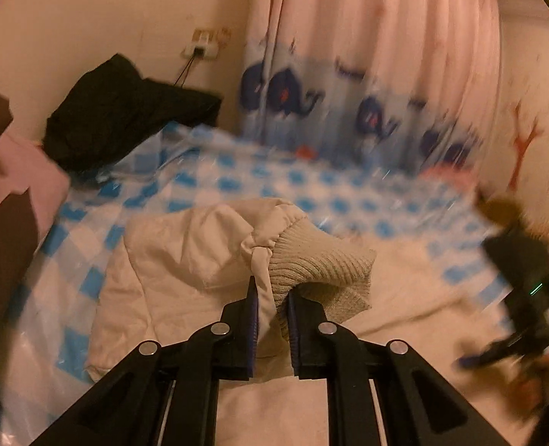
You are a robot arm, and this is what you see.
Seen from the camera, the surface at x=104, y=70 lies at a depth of 40.9 cm.
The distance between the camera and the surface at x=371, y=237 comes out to 61.1 cm.
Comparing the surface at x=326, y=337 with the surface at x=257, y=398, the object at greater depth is the surface at x=257, y=398.
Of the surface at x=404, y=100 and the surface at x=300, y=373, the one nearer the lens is the surface at x=300, y=373.
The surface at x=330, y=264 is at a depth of 12.0 cm.
